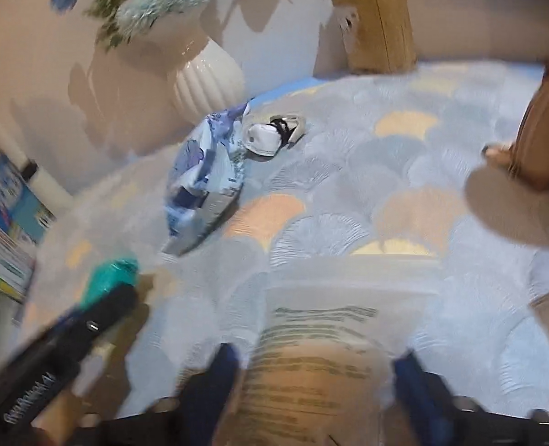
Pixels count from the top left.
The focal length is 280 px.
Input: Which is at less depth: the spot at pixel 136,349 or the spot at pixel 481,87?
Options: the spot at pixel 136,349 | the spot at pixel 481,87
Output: the spot at pixel 136,349
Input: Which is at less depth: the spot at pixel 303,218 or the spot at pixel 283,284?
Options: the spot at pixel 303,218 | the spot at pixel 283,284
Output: the spot at pixel 283,284
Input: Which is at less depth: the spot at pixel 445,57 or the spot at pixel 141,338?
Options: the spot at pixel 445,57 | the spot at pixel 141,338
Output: the spot at pixel 141,338
